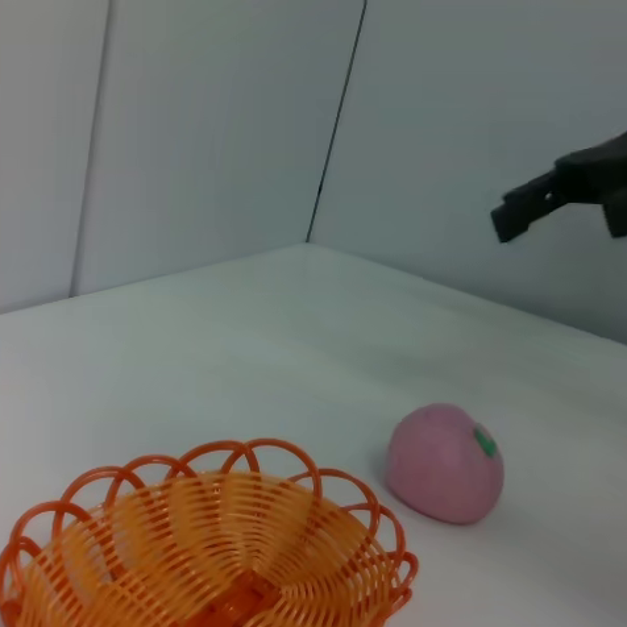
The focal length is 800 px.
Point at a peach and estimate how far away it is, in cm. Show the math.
Location: (445, 463)
Edge pixels: (389, 441), (502, 484)
Span in the image = √((502 - 389)² + (484 - 441)²) = 121 px
True span ≈ 6.2 cm
Distance from the camera = focal length · true span / span in the image = 800 · 6.2 / 121 = 41.0 cm
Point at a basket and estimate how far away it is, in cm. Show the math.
Location: (207, 555)
Edge pixels: (11, 535), (405, 535)
Span in the image = 405 - 11 = 394 px
True span ≈ 15.8 cm
Distance from the camera = focal length · true span / span in the image = 800 · 15.8 / 394 = 32.1 cm
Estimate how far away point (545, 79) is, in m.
0.816
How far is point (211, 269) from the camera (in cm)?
77.9
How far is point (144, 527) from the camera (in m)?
0.327
